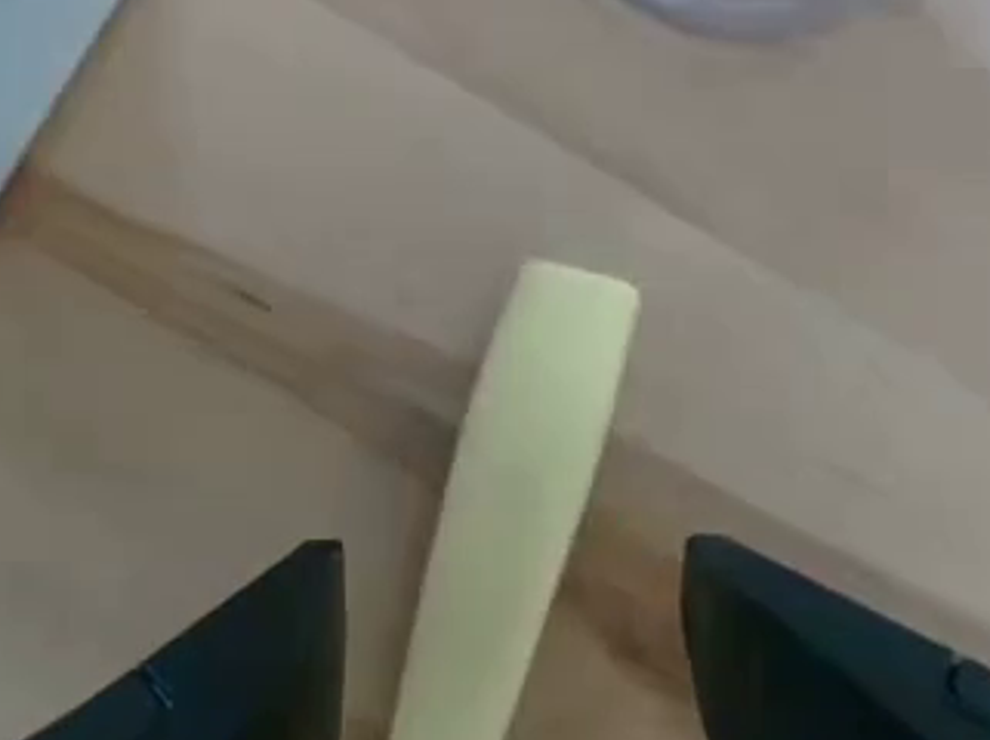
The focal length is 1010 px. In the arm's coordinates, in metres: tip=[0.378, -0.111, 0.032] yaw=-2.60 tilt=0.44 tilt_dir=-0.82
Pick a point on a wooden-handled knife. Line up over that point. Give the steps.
Wooden-handled knife: pixel (491, 581)
Spot straight below the gripper: (539, 568)
Error right in the image ≈ -0.007 m
Error up in the image ≈ -0.002 m
Image right, in the arm's axes = (cos(yaw), sin(yaw)) = (cos(-2.60), sin(-2.60)) = (-0.857, -0.516)
Image up, in the arm's axes = (-sin(yaw), cos(yaw)) = (0.516, -0.857)
Move = error right · image right + error up · image up = -0.007 · (-0.857, -0.516) + (-0.002) · (0.516, -0.857) = (0.005, 0.005) m
Goal = tip + move = (0.378, -0.111) + (0.005, 0.005) = (0.383, -0.106) m
Distance to move = √(0.005² + 0.005²) = 0.007 m
Lined up before the move (within 0.02 m)? 0.007 < 0.02, so yes
